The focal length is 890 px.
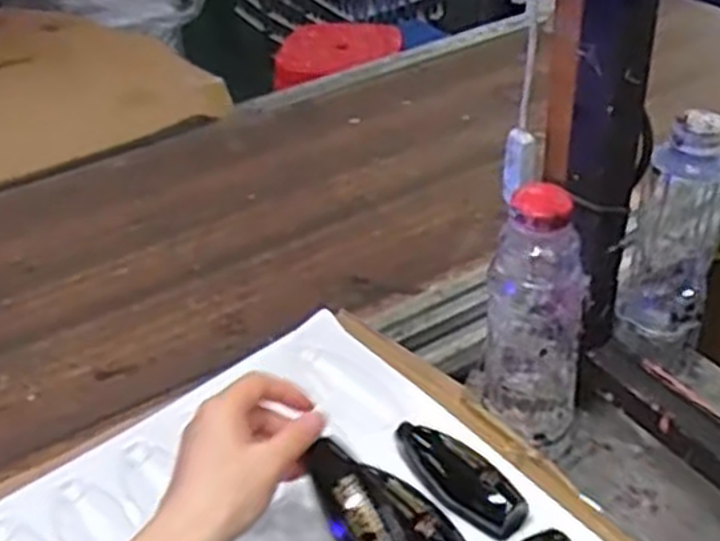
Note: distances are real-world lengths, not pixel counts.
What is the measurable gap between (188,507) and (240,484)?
2.8 cm

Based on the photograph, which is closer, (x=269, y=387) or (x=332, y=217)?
(x=269, y=387)

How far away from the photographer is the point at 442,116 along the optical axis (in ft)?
3.979

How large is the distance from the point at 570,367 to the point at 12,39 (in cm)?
113.6

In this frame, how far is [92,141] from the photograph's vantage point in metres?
1.209

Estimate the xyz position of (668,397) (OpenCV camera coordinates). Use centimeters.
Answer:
(21.0, 8.5, 63.1)

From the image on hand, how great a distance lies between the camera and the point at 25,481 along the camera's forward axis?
64.9cm

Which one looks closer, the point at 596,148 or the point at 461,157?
the point at 596,148

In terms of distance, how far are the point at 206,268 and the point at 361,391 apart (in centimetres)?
30.8

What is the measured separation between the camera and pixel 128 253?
3.221 feet

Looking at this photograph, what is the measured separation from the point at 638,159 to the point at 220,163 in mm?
650

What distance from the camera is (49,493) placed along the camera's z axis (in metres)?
0.631

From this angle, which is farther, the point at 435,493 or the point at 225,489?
the point at 435,493

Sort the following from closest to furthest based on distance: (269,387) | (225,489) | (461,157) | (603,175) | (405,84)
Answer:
(225,489) → (269,387) → (603,175) → (461,157) → (405,84)

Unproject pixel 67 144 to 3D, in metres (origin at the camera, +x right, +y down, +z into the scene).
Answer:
(-0.407, -0.175, 1.209)

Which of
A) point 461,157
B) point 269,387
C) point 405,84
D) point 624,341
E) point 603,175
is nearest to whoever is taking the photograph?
point 269,387

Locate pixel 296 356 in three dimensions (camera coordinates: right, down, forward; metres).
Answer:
(-0.052, 0.068, 0.729)

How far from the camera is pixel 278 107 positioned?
50.01 inches

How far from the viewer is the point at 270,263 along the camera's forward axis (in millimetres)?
958

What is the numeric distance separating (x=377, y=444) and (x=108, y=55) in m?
0.914

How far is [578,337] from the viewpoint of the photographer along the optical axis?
2.085ft

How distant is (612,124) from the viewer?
1.837 feet

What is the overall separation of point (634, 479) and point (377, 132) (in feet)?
2.141
